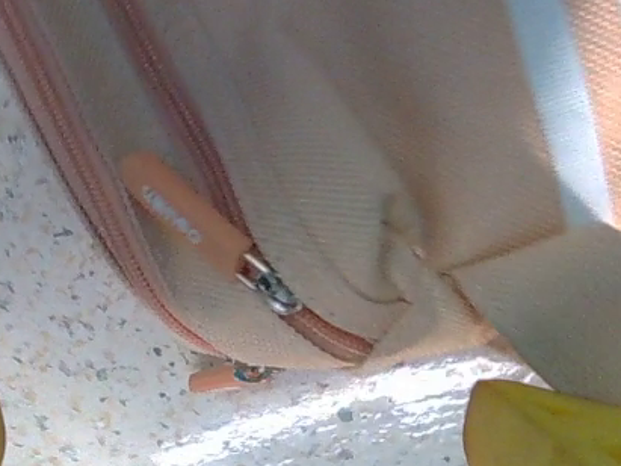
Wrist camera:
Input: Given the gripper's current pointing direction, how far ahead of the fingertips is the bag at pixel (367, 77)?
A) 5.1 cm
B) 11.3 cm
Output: A
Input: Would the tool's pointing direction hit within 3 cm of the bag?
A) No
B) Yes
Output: A
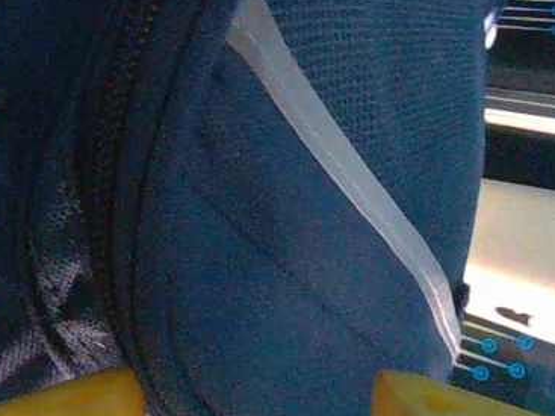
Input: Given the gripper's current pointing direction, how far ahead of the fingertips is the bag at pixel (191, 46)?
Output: 1.6 cm
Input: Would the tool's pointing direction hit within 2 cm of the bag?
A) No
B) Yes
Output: A
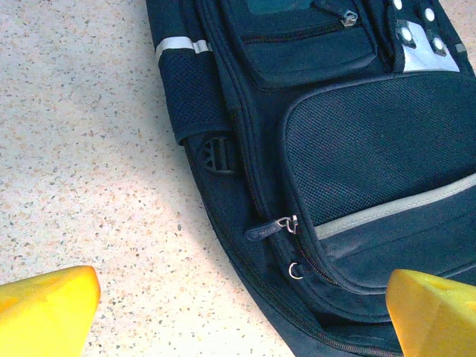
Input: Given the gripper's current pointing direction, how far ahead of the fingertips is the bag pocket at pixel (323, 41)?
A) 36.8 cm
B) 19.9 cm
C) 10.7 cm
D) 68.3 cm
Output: B
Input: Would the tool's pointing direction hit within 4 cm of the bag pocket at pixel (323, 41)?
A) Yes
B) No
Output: B
